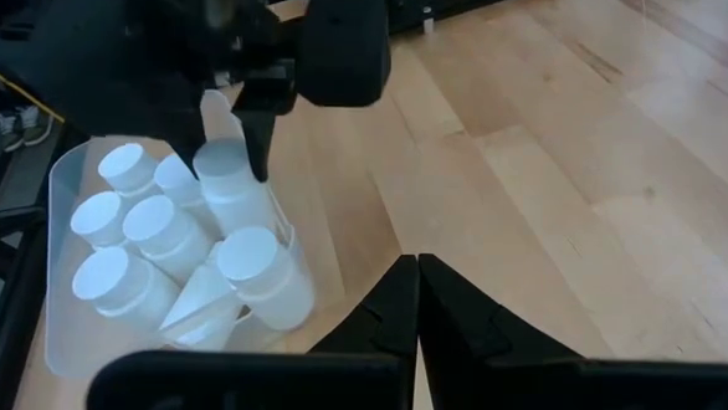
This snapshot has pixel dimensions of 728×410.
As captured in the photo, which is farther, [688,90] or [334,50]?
[688,90]

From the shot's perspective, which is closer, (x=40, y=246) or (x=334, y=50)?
(x=334, y=50)

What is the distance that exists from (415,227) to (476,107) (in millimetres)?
145

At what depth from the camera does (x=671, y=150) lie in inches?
12.06

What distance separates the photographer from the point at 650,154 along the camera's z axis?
0.308 m

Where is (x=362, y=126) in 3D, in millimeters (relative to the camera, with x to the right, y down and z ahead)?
(-2, -76, 389)

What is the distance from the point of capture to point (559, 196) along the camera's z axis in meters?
0.300

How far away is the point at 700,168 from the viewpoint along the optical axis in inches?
11.51

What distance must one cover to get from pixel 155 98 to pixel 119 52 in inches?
0.77

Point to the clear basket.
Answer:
(60,213)

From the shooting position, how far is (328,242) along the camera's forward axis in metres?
0.313

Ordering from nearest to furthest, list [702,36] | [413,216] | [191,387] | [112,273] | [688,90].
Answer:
1. [191,387]
2. [112,273]
3. [413,216]
4. [688,90]
5. [702,36]

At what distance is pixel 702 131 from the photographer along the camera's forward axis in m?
0.312

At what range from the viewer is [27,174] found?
183.0cm

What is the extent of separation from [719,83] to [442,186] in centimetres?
25.9

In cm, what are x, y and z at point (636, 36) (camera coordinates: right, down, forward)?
(27.4, -16.9, 39.7)

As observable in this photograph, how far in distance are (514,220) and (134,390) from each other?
290 millimetres

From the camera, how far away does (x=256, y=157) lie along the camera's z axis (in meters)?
0.241
